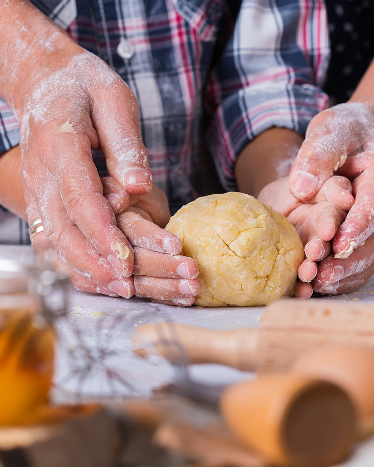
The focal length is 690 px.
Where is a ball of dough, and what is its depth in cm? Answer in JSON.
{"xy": [239, 250], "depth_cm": 62.7}
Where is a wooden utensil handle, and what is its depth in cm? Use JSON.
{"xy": [200, 344], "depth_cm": 41.6}
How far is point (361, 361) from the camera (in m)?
0.377
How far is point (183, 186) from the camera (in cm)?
92.9
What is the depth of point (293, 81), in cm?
90.8
